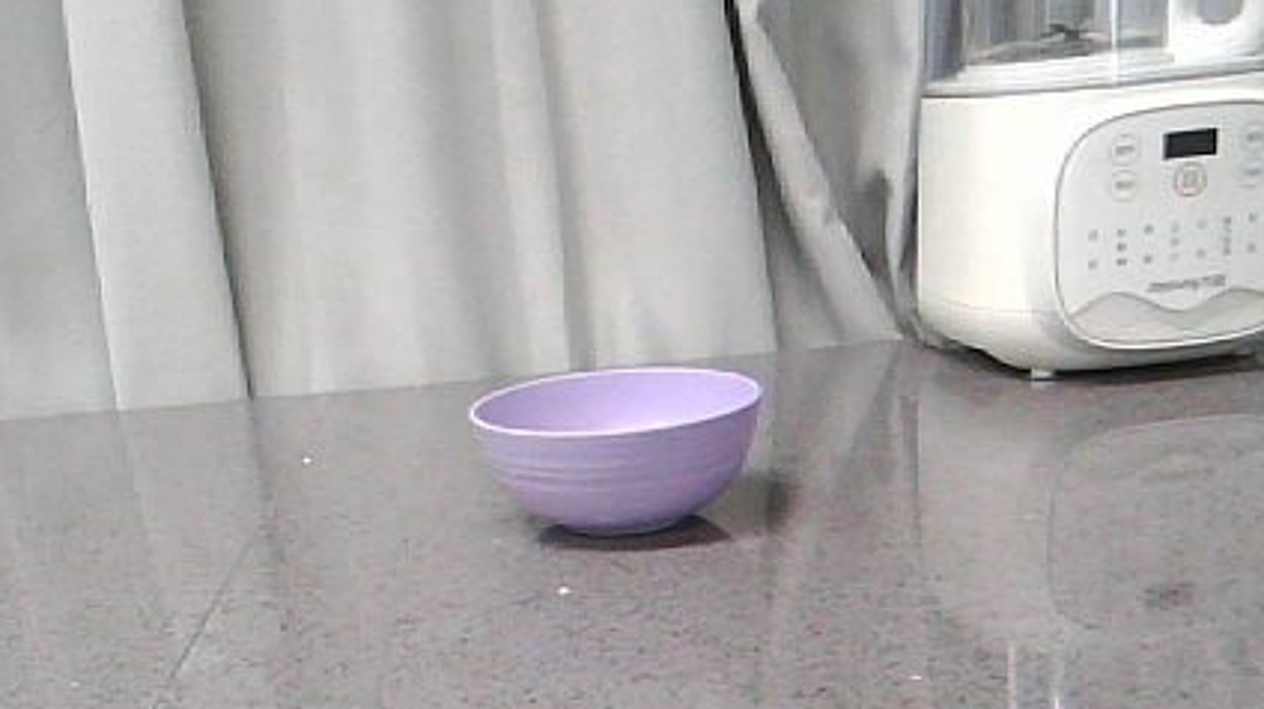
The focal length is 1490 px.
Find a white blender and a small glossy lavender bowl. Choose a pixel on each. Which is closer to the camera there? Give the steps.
White blender: at (1113, 135), depth ≈ 82.6 cm
Small glossy lavender bowl: at (609, 454), depth ≈ 63.1 cm
Depths: 63.1 < 82.6
Closer: small glossy lavender bowl
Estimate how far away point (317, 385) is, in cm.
108.5
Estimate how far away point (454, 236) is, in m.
1.055
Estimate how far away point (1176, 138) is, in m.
0.828
